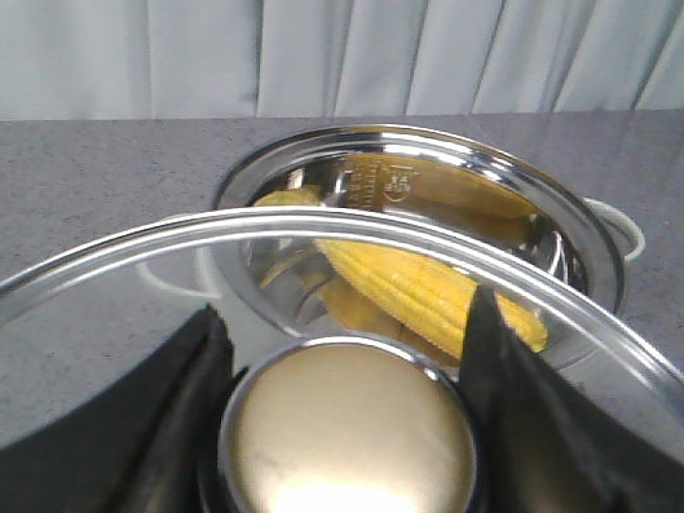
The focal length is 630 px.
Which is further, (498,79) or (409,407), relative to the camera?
(498,79)

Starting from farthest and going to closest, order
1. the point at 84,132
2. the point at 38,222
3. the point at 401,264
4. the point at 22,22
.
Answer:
the point at 84,132 > the point at 22,22 > the point at 38,222 > the point at 401,264

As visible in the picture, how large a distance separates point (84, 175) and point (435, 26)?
0.42m

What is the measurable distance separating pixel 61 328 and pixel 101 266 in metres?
0.30

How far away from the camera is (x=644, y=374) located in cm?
17.5

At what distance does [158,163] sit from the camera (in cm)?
62.9

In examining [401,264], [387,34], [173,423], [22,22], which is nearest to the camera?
[173,423]

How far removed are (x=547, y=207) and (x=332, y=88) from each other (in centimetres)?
40.0

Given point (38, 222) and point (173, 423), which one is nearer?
point (173, 423)

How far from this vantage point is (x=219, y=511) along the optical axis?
0.09 m

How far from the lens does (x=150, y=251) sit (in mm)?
190

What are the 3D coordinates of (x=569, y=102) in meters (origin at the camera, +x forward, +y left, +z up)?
(0.859, -0.314, 0.212)

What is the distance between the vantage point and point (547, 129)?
2.654 feet

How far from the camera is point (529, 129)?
80.2 centimetres

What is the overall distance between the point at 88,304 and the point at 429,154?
26.8 cm

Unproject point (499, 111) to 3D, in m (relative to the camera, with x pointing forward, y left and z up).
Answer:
(0.835, -0.211, 0.194)

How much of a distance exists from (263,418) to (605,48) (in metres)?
0.85

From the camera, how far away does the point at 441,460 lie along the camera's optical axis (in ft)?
0.31

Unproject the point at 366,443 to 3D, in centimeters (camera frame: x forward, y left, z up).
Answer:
(9.6, -0.4, -2.8)

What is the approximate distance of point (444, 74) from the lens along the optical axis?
77.0 centimetres

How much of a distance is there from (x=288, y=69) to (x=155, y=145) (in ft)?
0.56

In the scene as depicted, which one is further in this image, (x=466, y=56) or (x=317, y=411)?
(x=466, y=56)

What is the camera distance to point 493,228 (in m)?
0.44
